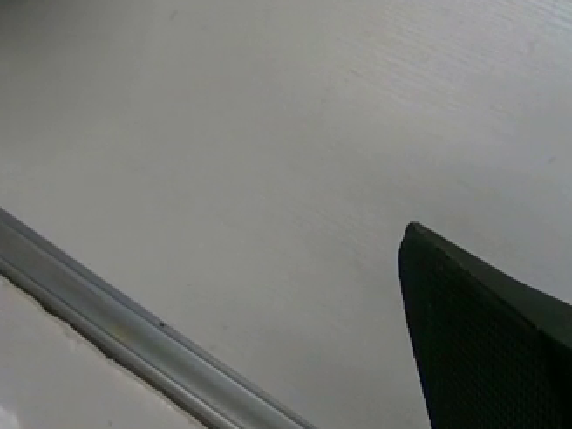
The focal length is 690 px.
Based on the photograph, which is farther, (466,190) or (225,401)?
(225,401)

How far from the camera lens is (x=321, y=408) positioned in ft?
1.530

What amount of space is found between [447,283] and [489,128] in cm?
30.4

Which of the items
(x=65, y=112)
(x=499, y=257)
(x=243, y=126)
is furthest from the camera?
(x=65, y=112)

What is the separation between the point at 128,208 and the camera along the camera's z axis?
0.496 meters

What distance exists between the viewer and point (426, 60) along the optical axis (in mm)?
411

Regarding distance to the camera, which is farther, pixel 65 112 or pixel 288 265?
pixel 65 112

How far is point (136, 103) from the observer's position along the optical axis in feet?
1.580

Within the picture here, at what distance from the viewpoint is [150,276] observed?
0.498 metres

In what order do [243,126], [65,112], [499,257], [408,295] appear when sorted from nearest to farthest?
[408,295] < [499,257] < [243,126] < [65,112]

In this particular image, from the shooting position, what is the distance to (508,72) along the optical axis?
39.7cm

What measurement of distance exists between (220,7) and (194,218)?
0.480 feet

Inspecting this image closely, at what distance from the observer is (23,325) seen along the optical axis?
21.12 inches

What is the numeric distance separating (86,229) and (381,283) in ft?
0.737

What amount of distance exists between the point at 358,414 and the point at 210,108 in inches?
8.77

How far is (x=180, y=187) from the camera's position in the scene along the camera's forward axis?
47.9 cm

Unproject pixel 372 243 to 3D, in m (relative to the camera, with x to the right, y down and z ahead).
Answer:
(0.053, 0.017, 0.438)

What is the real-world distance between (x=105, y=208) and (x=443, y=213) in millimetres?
243

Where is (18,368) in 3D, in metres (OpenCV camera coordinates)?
(-0.216, 0.124, 0.544)

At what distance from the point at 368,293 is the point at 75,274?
0.228 meters

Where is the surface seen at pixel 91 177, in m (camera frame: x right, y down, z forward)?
(-0.146, -0.028, 0.503)

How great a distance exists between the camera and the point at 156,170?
0.483 meters

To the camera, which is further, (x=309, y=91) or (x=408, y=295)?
(x=309, y=91)
